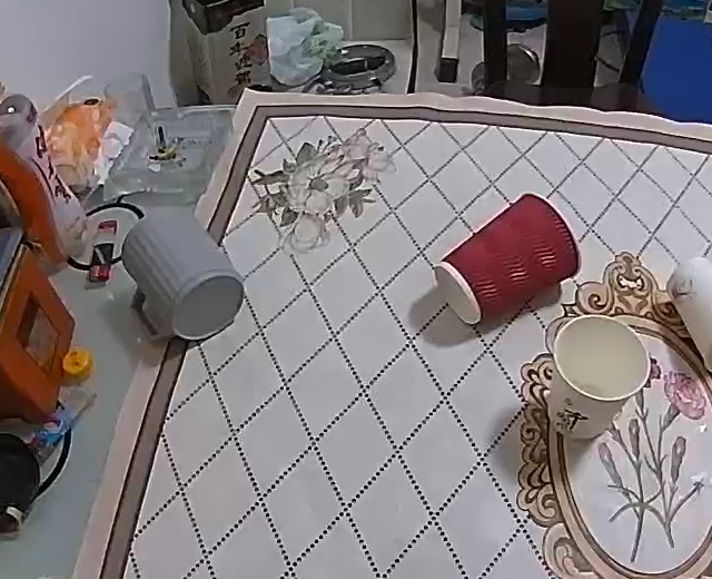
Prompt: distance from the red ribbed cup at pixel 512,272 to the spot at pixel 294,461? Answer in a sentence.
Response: The red ribbed cup at pixel 512,272 and the spot at pixel 294,461 sit about 240 millimeters from each other.

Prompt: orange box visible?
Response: Yes.

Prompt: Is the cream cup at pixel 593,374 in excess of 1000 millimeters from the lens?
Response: No.

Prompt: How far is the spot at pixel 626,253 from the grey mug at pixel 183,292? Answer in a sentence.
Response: The spot at pixel 626,253 and the grey mug at pixel 183,292 sit about 428 millimeters from each other.

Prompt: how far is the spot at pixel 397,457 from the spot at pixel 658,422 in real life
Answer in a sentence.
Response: Taking depth into account, the spot at pixel 658,422 and the spot at pixel 397,457 are 225 millimeters apart.

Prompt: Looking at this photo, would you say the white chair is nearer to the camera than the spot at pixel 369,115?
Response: I can't find the white chair in this picture.

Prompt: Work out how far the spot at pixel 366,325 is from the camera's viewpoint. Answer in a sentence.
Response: The camera's distance to the spot at pixel 366,325 comes out to 616 millimeters.

